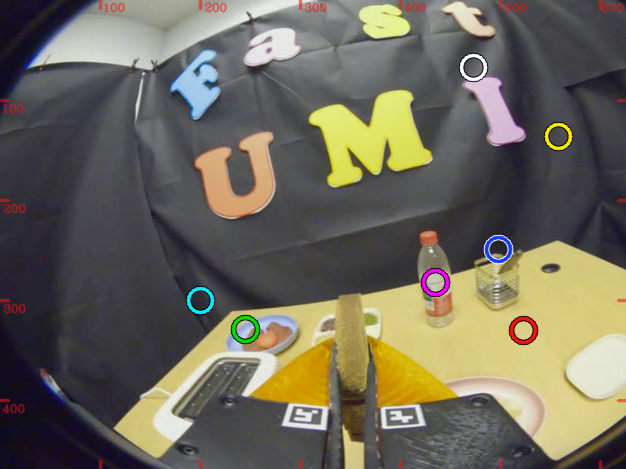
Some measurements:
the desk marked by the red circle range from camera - 320 mm.
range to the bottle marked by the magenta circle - 434 mm.
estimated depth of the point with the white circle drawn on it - 608 mm.
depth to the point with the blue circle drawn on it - 759 mm.
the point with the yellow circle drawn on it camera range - 556 mm.
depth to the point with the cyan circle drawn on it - 947 mm.
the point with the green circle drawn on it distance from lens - 670 mm.
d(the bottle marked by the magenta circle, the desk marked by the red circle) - 215 mm.
